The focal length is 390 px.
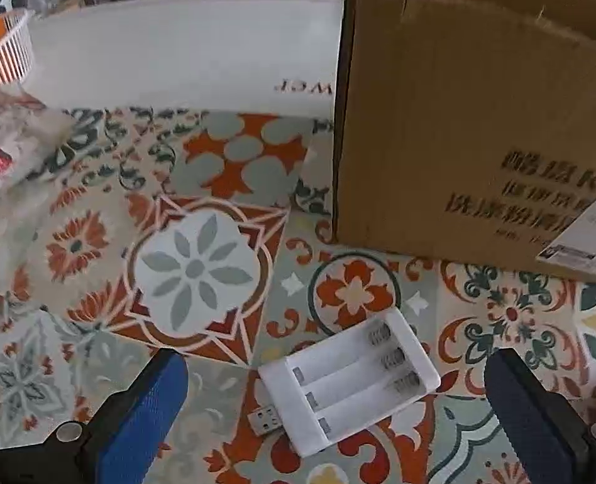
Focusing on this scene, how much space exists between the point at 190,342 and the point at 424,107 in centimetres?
16.0

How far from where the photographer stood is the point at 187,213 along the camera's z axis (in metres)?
0.243

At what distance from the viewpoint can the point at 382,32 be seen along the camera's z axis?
0.110 m

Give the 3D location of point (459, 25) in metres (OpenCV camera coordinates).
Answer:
(0.049, -0.068, 0.099)

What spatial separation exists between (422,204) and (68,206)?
246 mm

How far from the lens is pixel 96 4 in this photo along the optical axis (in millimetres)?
1311

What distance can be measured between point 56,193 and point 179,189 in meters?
0.111

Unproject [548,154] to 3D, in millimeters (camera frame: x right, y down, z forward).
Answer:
(101, -36, 131)

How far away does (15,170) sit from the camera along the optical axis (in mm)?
253

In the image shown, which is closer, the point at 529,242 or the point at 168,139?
the point at 529,242

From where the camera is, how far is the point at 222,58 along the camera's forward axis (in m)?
0.355

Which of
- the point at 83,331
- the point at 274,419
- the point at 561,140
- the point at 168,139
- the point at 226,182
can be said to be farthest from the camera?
the point at 168,139

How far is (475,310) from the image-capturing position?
7.82 inches

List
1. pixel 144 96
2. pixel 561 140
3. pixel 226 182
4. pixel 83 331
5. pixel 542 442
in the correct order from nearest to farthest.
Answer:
pixel 542 442 < pixel 561 140 < pixel 83 331 < pixel 226 182 < pixel 144 96

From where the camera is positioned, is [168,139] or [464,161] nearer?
[464,161]

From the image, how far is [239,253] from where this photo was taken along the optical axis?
0.226 m

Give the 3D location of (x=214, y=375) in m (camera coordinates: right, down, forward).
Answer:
(-0.043, 0.068, 0.186)

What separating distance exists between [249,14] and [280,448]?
457 mm

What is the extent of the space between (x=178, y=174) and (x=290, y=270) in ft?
0.372

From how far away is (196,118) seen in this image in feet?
0.981

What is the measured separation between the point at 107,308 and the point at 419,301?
0.181m

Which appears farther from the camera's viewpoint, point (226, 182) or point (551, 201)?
point (226, 182)

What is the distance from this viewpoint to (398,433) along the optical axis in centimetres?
16.5
